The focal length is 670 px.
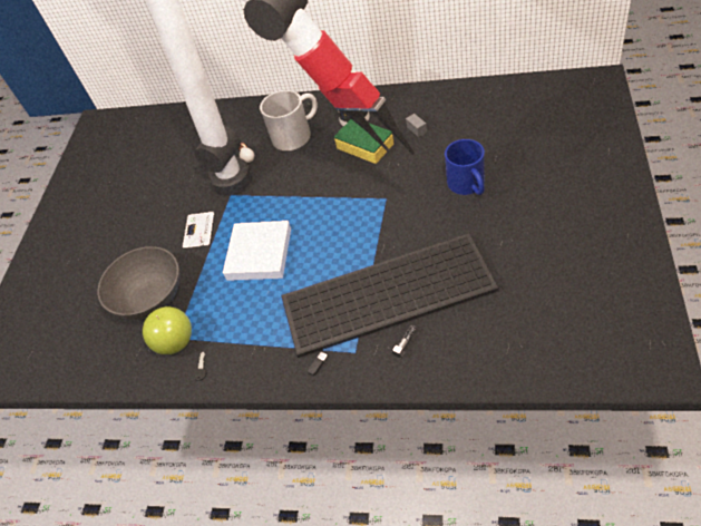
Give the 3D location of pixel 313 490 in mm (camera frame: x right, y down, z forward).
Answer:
(-94, 581, 1713)

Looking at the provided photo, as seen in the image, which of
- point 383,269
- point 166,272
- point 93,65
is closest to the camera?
point 383,269

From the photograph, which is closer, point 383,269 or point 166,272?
point 383,269

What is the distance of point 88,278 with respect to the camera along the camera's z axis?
1.322 meters

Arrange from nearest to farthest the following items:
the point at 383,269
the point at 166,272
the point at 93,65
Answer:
the point at 383,269
the point at 166,272
the point at 93,65

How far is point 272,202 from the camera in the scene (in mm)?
1361

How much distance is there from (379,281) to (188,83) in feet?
1.583

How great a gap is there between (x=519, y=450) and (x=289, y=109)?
100.5cm

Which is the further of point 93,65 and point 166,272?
point 93,65

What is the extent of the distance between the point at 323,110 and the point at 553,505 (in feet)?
3.504

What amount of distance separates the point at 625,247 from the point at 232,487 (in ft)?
3.809

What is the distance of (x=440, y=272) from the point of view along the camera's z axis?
116.8 cm

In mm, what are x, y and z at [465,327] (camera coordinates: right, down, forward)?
(190, 106, 1112)

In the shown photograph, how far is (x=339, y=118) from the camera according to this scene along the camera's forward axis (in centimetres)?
146.5

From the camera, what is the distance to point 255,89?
1.659 meters

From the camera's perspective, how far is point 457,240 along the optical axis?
1.205 m

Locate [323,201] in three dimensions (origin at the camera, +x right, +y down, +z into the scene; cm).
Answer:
(-5.3, -12.3, 133.9)

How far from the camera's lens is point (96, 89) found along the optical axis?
1701 mm

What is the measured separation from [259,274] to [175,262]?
154 mm

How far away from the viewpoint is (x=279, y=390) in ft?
3.605

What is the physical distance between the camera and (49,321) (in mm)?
1271

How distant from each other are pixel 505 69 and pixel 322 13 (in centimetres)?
43.8
